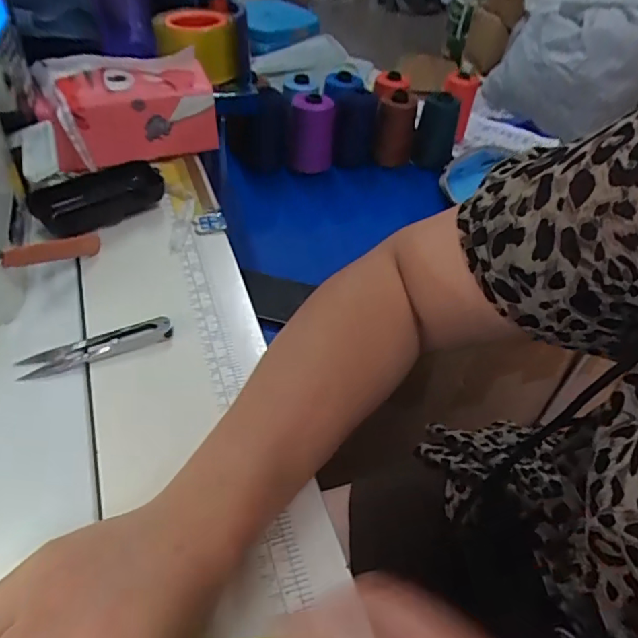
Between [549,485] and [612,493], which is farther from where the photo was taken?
[549,485]

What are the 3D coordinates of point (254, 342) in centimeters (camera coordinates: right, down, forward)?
(-4.7, 1.7, 38.0)

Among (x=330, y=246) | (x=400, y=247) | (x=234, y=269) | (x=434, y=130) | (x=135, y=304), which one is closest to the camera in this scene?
(x=400, y=247)

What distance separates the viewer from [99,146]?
50.3 cm

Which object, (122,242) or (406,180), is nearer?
(122,242)

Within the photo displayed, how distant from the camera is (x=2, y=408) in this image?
1.109 ft

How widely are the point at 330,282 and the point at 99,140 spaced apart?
0.296 metres

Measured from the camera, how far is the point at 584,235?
0.261 meters

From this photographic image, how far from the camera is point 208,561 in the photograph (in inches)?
9.24

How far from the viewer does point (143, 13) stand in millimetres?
581

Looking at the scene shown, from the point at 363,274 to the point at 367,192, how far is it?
674 mm

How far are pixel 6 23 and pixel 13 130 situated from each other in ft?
0.279

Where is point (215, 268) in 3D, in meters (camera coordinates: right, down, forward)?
(-0.086, -0.042, 0.436)

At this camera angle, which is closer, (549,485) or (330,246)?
(549,485)

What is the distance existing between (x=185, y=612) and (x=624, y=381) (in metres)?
0.234

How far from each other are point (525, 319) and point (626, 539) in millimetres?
118

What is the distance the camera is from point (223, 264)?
1.444 feet

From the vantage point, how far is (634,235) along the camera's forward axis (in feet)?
0.803

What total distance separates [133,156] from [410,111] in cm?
54.9

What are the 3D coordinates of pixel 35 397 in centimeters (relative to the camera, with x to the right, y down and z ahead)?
(-18.8, 5.2, 34.6)

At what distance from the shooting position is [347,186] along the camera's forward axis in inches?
37.36

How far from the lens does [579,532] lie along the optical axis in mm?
323

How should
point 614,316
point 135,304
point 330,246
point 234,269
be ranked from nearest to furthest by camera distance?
1. point 614,316
2. point 135,304
3. point 234,269
4. point 330,246
